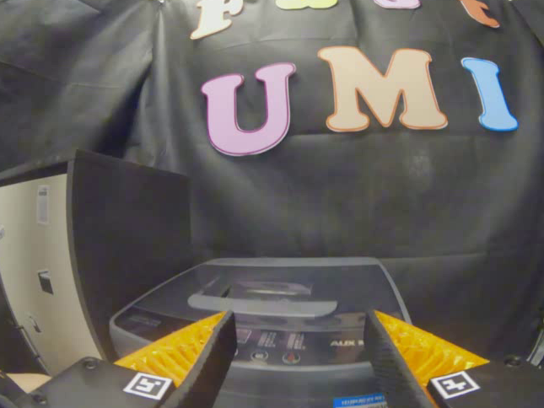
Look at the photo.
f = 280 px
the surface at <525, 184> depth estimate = 529 millimeters
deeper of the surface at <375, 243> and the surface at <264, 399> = the surface at <375, 243>
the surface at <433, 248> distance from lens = 611 millimeters
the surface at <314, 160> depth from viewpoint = 695 millimeters
